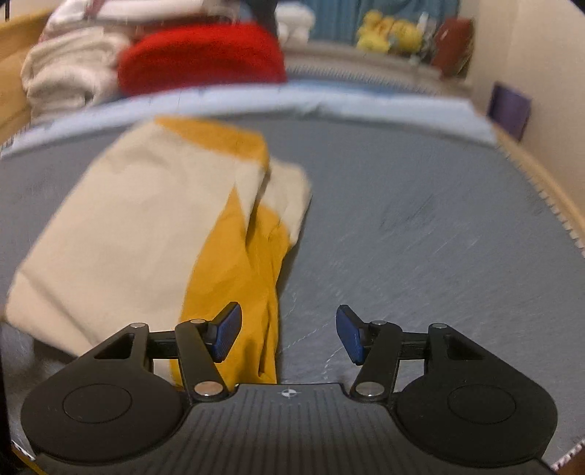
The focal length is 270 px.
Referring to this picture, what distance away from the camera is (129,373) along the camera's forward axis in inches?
2.20

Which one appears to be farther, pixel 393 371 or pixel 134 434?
pixel 393 371

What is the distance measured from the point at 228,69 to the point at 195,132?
523 mm

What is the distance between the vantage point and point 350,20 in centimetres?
132.9

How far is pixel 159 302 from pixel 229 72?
2.587ft

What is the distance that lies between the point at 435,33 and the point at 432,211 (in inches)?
54.83

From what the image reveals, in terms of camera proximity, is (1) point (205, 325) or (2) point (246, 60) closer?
(1) point (205, 325)

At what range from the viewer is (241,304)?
0.672 ft

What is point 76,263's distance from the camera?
0.196 meters

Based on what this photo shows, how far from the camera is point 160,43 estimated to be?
606 millimetres

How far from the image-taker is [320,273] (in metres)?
0.301

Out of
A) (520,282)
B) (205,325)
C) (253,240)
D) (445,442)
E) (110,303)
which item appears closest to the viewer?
(445,442)

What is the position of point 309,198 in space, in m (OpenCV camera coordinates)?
(0.024, -0.065, 0.367)

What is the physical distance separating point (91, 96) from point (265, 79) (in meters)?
0.656

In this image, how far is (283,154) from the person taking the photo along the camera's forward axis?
0.498 m

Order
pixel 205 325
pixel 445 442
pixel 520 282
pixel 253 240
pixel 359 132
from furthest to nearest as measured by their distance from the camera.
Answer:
pixel 359 132, pixel 520 282, pixel 253 240, pixel 205 325, pixel 445 442

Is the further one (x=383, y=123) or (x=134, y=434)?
(x=383, y=123)

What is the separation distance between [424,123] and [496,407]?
2.703 ft

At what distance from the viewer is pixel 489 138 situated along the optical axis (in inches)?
26.50

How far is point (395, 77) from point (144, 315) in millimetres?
1409

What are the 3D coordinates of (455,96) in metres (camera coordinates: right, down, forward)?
(0.846, -0.777, 1.066)

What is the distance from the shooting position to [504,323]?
26.1 cm

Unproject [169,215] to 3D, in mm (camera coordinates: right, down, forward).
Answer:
(-124, -32, 256)
